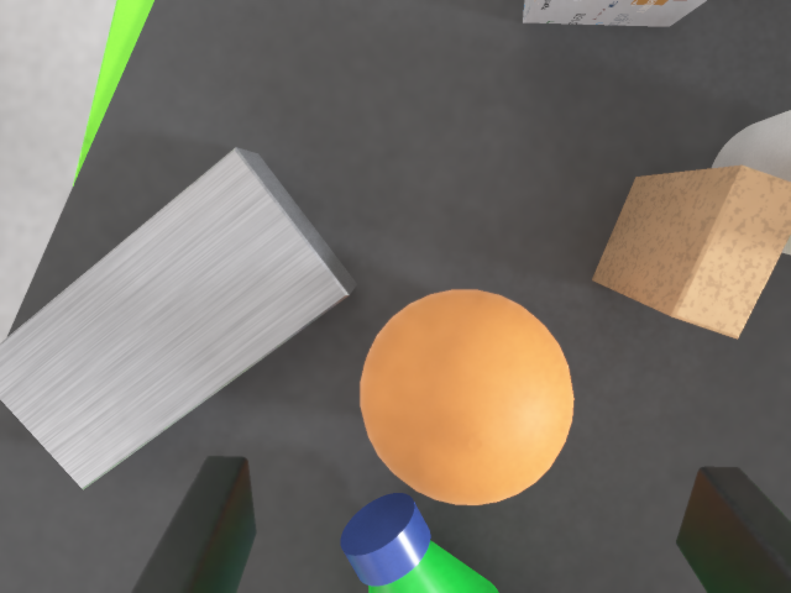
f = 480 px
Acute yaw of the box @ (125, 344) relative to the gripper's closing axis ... 38°
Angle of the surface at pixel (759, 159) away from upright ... 3°
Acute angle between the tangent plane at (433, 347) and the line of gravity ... 40°
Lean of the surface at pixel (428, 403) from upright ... 66°
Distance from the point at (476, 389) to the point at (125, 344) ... 4.9 inches
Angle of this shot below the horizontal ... 78°
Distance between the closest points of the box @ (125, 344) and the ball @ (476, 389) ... 0.6 inches
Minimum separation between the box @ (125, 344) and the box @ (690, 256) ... 3.5 inches
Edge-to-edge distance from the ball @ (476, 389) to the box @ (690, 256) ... 1.0 inches
